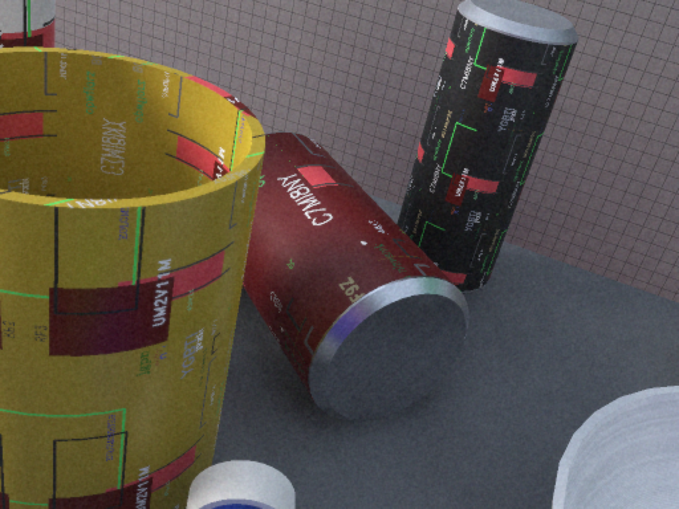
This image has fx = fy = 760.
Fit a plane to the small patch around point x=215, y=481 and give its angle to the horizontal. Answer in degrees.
34 deg

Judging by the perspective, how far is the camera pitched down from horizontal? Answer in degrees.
31 deg

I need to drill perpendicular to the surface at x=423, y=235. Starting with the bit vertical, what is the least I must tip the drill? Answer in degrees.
90 deg

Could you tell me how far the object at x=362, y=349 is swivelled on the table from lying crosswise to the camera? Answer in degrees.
63 deg

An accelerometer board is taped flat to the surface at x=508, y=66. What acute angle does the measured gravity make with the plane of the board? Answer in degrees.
0 deg

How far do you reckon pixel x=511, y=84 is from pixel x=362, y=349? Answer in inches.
5.2 in

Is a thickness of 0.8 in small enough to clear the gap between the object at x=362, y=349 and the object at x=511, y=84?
yes

